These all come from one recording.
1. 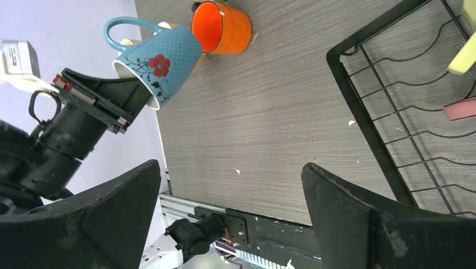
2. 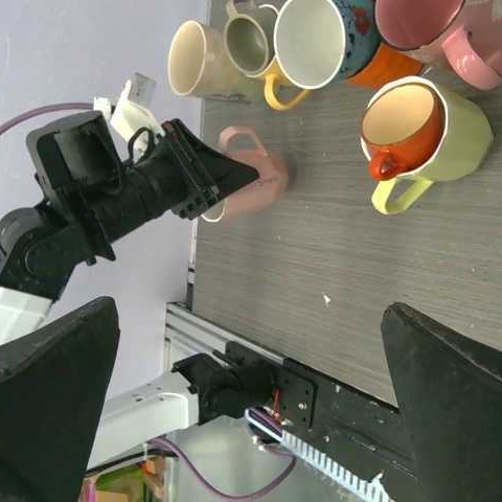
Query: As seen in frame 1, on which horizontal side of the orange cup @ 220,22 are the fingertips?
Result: right
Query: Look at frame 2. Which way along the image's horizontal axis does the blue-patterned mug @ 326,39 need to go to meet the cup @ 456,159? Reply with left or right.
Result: right
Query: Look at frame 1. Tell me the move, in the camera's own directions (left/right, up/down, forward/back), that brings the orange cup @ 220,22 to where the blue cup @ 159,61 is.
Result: left by 68 millimetres, down by 104 millimetres, back by 119 millimetres
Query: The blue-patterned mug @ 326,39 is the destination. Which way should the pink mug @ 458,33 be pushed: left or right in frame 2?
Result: left
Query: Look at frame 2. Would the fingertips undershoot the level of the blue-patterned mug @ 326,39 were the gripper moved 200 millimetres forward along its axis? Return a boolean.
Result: true
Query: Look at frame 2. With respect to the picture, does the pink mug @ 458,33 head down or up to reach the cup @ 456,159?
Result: down
